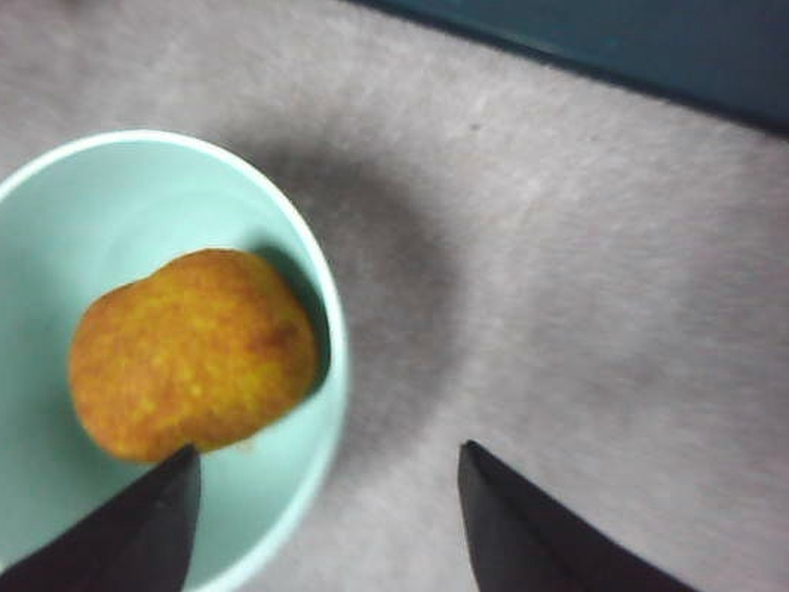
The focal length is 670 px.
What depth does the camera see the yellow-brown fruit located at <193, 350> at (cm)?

around 17.1 centimetres

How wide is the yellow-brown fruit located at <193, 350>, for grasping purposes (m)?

around 0.069 metres

